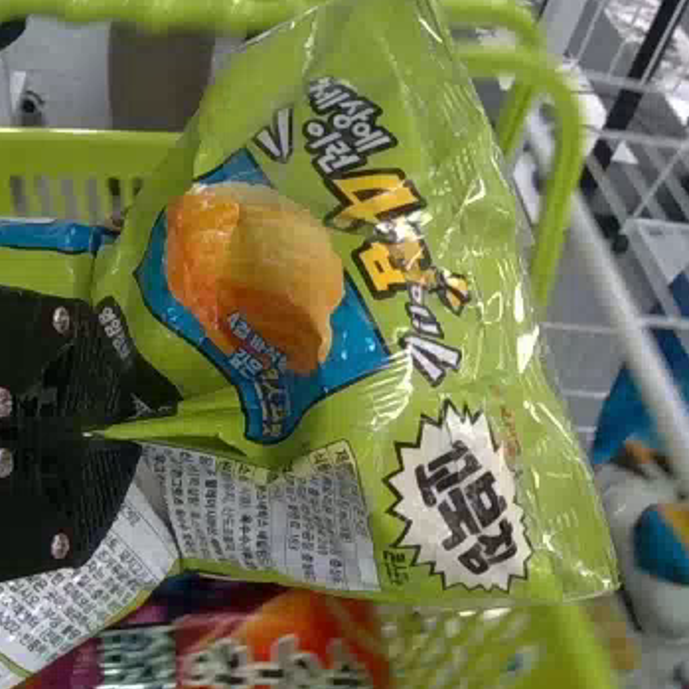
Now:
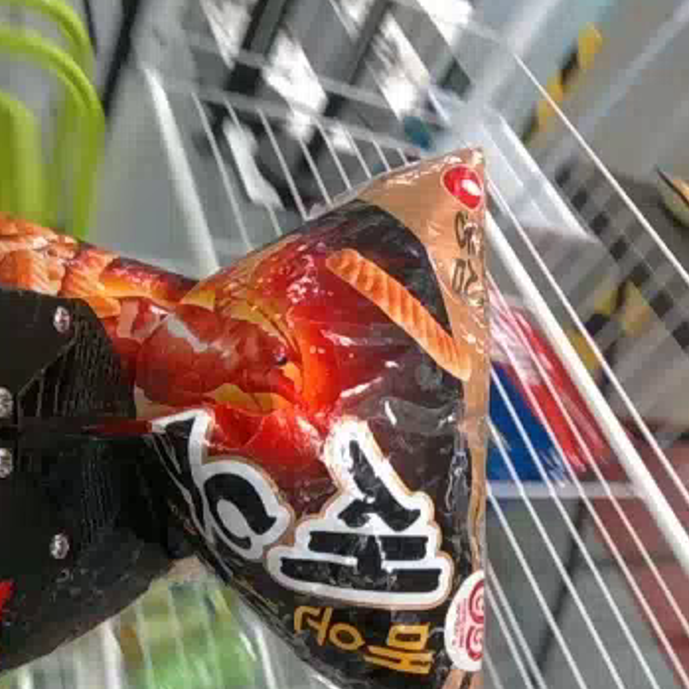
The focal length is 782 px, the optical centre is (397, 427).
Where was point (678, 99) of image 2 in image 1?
out of view
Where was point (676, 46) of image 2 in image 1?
out of view
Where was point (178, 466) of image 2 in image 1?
moved
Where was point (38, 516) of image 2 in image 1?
on the gripper
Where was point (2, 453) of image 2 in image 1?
on the gripper
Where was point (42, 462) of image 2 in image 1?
on the gripper
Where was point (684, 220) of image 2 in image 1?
out of view
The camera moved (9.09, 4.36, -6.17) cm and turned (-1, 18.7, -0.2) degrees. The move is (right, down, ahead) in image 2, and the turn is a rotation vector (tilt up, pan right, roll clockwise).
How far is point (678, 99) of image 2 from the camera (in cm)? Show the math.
Match in image 1: out of view, so can't triangulate
Estimated depth ≈ 171.9 cm
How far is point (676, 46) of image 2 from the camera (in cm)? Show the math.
Match in image 1: out of view, so can't triangulate
Estimated depth ≈ 166.0 cm
